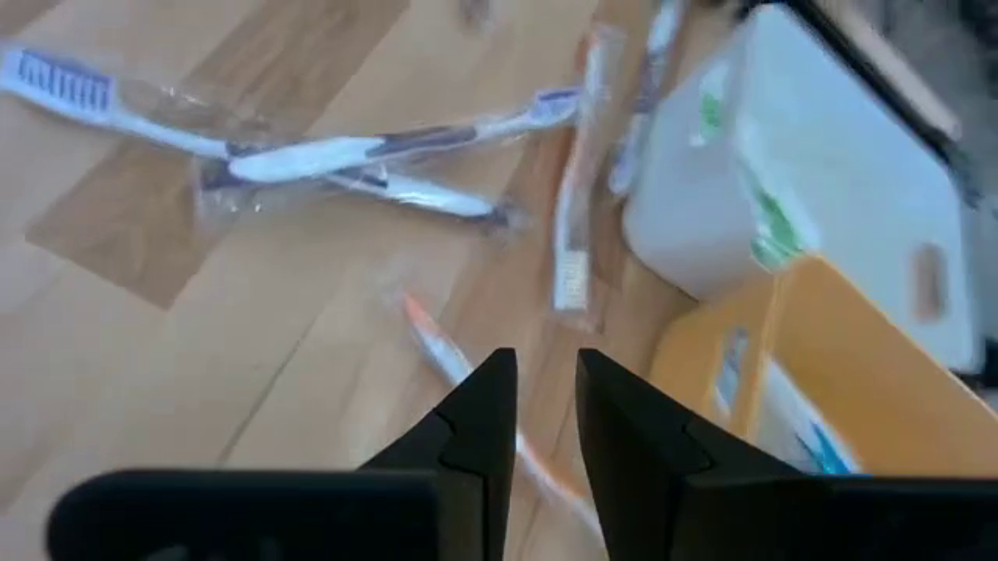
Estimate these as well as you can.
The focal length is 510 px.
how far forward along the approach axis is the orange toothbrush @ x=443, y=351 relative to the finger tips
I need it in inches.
About 3.6 inches.
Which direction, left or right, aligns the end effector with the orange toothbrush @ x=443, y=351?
Left.
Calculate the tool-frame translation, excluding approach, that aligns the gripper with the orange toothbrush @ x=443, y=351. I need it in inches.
Left by 1.3 inches, down by 1.8 inches.
